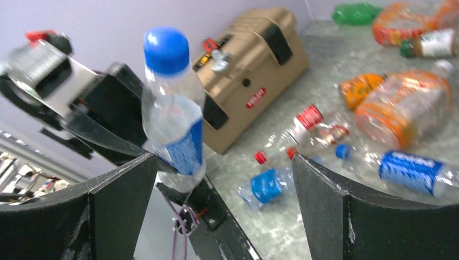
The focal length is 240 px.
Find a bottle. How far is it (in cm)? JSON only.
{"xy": [271, 183], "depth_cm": 51.8}
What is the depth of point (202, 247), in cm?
56.1
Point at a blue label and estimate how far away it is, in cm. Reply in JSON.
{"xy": [410, 170], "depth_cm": 35.6}
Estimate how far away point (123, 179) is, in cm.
10.5
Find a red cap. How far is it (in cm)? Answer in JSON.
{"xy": [260, 156], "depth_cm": 57.8}
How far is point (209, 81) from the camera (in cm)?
61.6
